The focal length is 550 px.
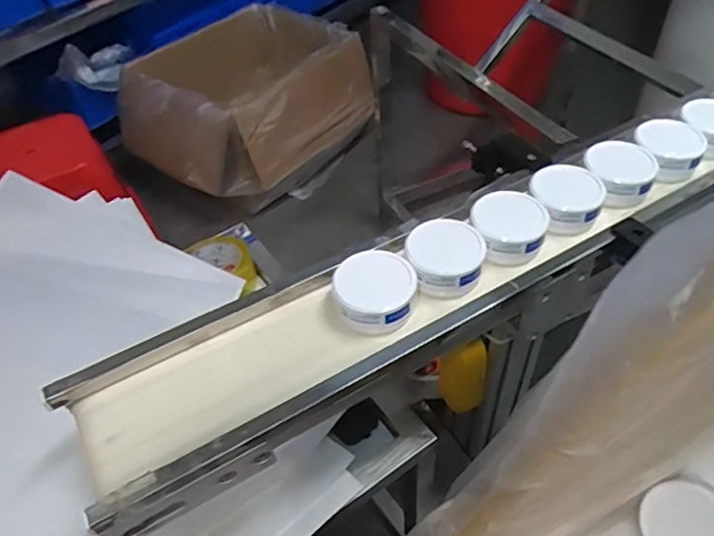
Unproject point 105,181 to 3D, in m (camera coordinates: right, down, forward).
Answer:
(-0.610, -0.208, 1.363)

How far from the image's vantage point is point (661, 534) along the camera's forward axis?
17.17 inches

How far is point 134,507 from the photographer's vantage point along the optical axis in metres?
0.393

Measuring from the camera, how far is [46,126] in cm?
131.7

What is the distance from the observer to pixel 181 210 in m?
1.567

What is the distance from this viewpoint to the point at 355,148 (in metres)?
1.641

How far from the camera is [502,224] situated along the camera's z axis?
549mm

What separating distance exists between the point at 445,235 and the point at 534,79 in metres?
1.314

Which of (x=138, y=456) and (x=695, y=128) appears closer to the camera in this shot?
(x=138, y=456)

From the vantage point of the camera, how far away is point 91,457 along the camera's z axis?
43.8cm

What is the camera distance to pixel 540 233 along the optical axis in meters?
0.537

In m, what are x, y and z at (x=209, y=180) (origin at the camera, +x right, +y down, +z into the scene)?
(-0.402, -0.237, 1.524)

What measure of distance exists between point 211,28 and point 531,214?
1.460 m

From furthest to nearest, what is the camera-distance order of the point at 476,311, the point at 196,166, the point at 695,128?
1. the point at 196,166
2. the point at 695,128
3. the point at 476,311

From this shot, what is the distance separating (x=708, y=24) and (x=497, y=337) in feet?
3.142

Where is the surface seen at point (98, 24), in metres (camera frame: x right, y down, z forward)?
(-0.695, -0.656, 1.530)

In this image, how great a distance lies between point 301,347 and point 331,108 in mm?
1177

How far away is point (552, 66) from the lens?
5.282 ft

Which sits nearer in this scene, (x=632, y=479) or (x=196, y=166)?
(x=632, y=479)

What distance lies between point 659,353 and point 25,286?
2.610 feet

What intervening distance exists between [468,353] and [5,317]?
2.031 ft

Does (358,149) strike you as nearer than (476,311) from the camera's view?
No

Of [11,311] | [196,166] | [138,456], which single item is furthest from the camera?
[196,166]
